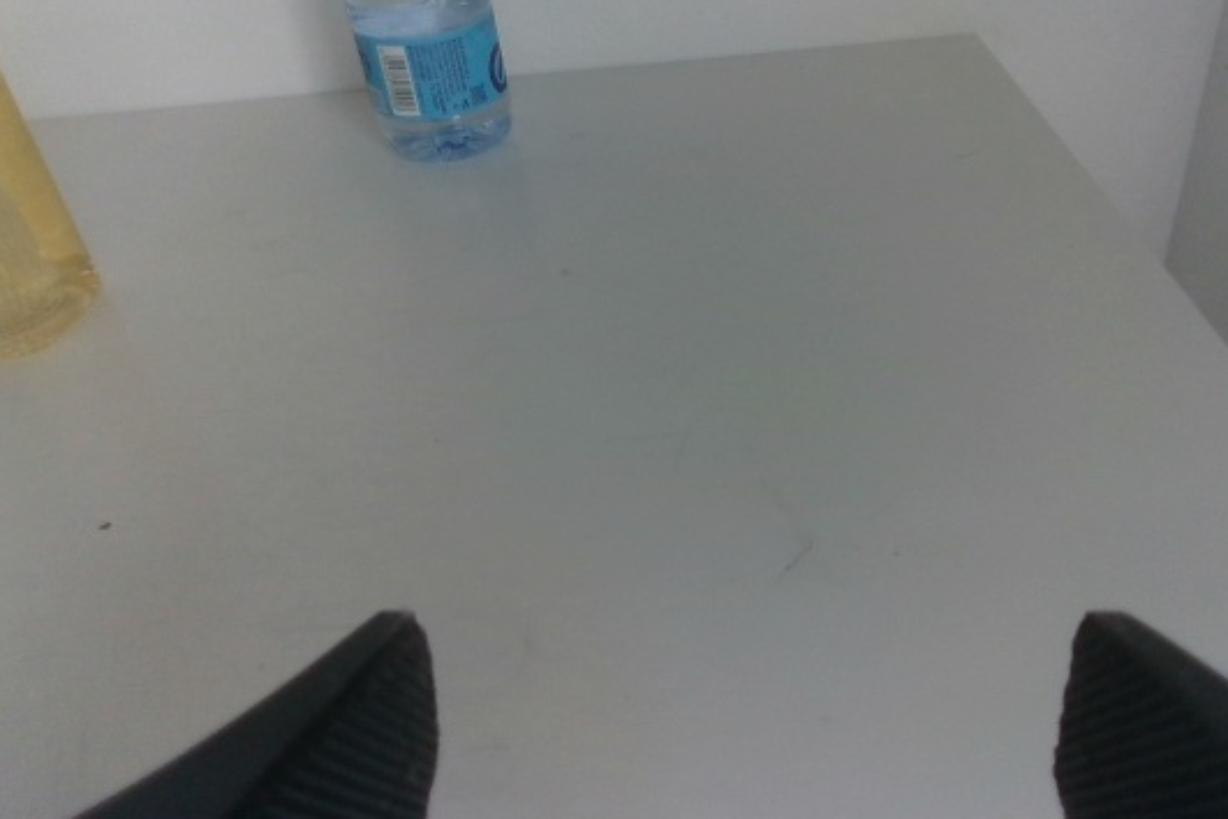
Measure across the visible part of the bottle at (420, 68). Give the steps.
Actual span ≈ 6.5 cm
Edge pixels: (365, 80), (499, 53)
Span in pixels = √((499 - 365)² + (80 - 53)²) = 137 px
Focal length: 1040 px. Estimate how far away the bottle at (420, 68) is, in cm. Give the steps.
Distance = focal length × actual span / span in pixels = 1040 × 6.5 / 137 = 49.3 cm
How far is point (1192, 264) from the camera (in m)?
0.703
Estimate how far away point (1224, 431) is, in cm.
32.6
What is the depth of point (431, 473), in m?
0.337
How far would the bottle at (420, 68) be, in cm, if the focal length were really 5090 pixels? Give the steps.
Distance = focal length × actual span / span in pixels = 5090 × 6.5 / 137 = 241.5 cm
